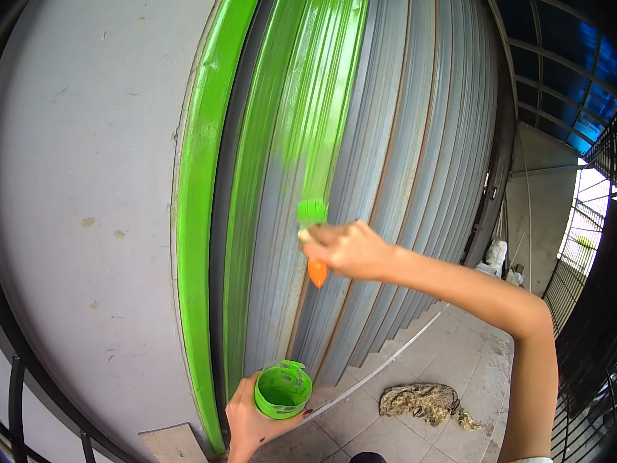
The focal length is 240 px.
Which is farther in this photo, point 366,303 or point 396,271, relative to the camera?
point 366,303

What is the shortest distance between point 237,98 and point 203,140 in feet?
0.313

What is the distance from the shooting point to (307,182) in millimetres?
392

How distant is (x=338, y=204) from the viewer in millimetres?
509

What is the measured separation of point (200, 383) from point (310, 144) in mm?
443

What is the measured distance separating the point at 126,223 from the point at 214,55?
0.612ft

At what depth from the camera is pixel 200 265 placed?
253 millimetres

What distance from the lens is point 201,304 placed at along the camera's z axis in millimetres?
270

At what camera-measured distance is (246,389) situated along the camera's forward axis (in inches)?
10.81

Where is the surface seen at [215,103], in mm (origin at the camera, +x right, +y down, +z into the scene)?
(-91, -128, 197)

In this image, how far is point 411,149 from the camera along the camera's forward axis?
0.559 m

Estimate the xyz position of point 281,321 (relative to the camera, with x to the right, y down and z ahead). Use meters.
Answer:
(-0.058, 0.192, 0.481)

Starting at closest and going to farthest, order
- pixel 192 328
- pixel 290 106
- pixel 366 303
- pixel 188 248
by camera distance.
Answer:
pixel 188 248, pixel 192 328, pixel 290 106, pixel 366 303

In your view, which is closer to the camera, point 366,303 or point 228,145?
point 228,145

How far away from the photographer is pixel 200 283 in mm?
262

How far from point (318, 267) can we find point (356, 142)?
0.307 meters

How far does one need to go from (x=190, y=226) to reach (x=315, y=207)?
8.63 inches

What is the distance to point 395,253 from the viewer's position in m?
0.278

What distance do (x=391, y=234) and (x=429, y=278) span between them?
0.397 meters

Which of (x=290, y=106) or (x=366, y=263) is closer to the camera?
(x=366, y=263)

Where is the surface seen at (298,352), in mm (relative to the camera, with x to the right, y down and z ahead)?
(-27, 360, 646)

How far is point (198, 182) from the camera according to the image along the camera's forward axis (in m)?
0.218

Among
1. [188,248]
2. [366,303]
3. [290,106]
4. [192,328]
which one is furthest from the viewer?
[366,303]
